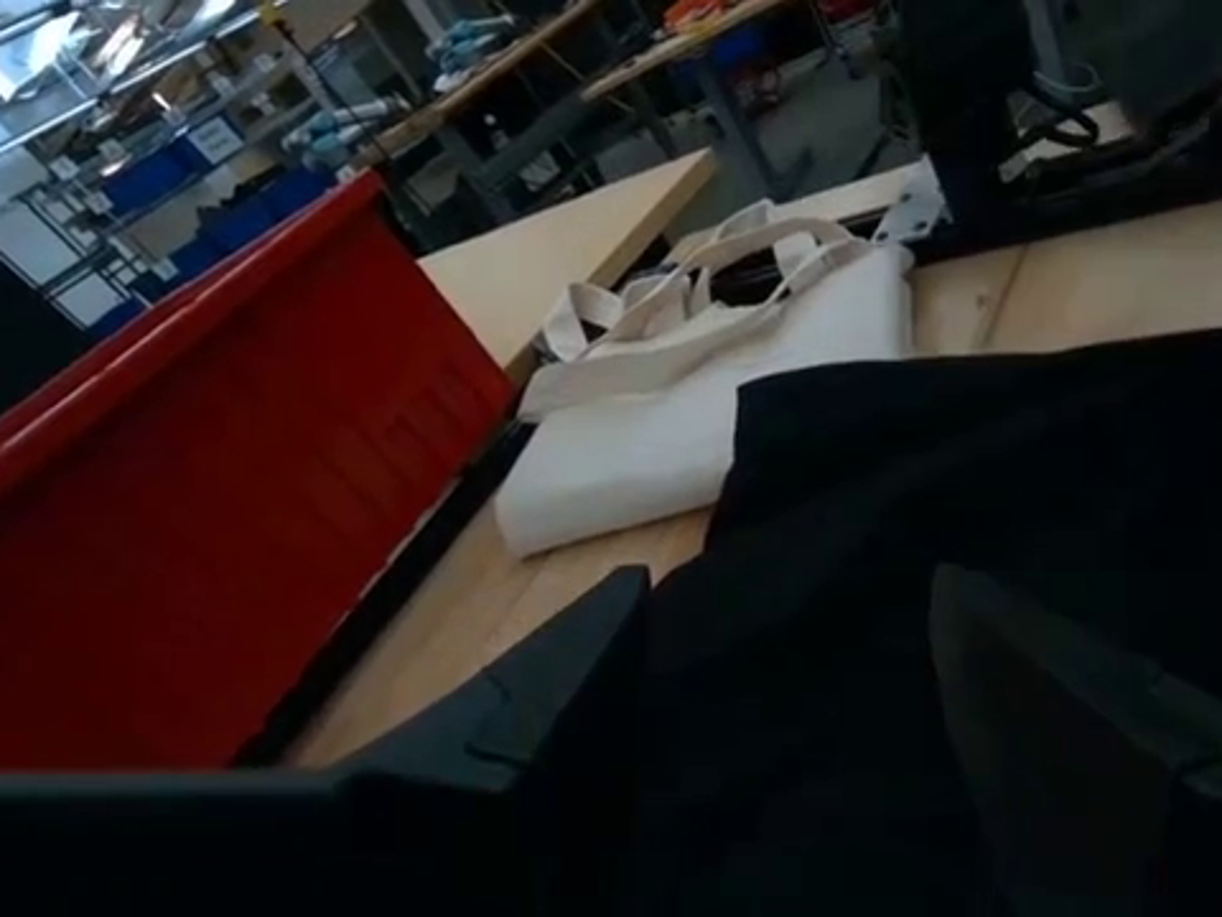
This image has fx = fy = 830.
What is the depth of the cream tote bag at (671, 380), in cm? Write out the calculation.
True size ≈ 28.8 cm
Edges: (530, 443), (905, 278)
Size in pixels = √((905 − 530)² + (443 − 278)²) = 410 px
Depth = focal length × true size / size in pixels = 830 × 28.8 / 410 = 58.3 cm
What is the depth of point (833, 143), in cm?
347.4
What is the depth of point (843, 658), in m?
0.344
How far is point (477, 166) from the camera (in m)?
3.425
